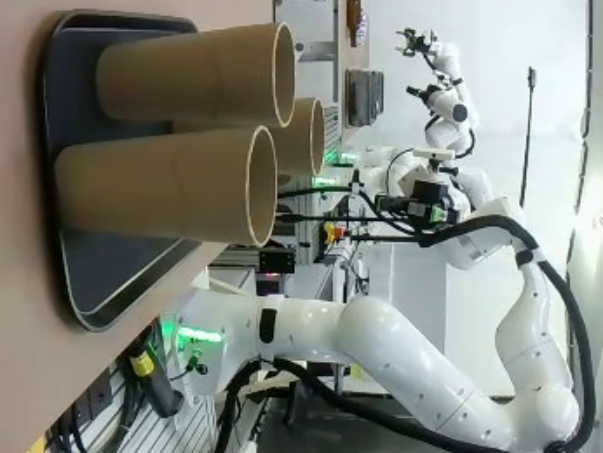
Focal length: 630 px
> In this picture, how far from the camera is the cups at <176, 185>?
41.4 centimetres.
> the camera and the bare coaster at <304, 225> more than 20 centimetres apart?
Not in this picture.
